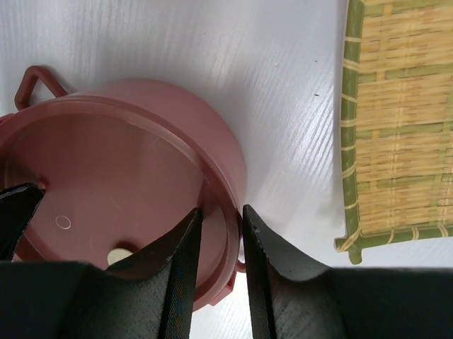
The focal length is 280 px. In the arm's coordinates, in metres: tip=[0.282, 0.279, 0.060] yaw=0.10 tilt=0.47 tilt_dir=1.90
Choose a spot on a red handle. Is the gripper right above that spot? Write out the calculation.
Red handle: at (35, 73)
Where the gripper would land: (219, 209)
Error right in the image ≈ -0.134 m
Error up in the image ≈ 0.064 m
Image right, in the arm's axes = (cos(yaw), sin(yaw)) = (cos(0.10), sin(0.10)) = (0.995, 0.100)
Image up, in the arm's axes = (-sin(yaw), cos(yaw)) = (-0.100, 0.995)
Move = error right * image right + error up * image up = -0.134 * (0.995, 0.100) + 0.064 * (-0.100, 0.995) = (-0.140, 0.050) m
Target = tip + move = (0.282, 0.279) + (-0.140, 0.050) = (0.142, 0.329) m
Length of the move = sqrt((-0.140)^2 + 0.050^2) = 0.149 m
Lined up (within 0.02 m)? 0.149 >= 0.02, so no
